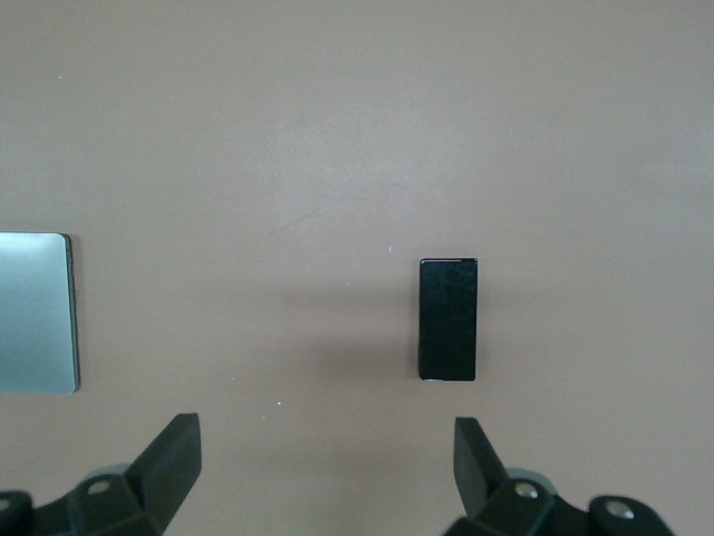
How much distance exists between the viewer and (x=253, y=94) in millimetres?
533

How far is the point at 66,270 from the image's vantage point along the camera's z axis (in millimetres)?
561

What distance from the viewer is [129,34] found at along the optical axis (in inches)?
20.84

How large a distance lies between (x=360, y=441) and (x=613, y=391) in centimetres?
33.9

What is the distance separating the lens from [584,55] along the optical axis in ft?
1.699

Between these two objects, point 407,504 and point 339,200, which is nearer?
point 339,200

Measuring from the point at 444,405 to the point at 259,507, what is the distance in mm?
293

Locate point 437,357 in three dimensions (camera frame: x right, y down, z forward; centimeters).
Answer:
(10.0, 11.3, 55.3)

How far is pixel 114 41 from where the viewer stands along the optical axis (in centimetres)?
53.1

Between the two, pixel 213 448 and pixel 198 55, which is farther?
pixel 213 448

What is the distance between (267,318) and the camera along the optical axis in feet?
1.848

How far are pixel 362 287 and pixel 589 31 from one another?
415mm

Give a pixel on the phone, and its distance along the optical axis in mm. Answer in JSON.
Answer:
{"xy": [449, 321], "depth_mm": 548}

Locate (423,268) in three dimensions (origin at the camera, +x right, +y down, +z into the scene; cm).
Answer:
(8.0, -0.1, 54.4)

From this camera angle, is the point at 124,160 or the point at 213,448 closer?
the point at 124,160

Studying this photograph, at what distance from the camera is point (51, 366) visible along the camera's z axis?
22.69 inches

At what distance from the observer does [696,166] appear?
1.733 feet

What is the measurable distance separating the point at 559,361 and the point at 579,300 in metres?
0.083
